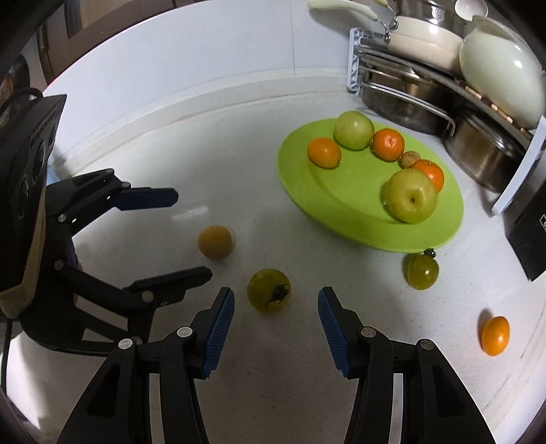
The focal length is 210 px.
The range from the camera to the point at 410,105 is 25 cm.
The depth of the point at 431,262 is 13 cm.
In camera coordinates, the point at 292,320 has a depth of 14 cm.
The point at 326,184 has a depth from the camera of 20 cm.
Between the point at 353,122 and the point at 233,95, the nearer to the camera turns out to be the point at 353,122.
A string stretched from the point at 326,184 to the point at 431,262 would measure 12 cm.
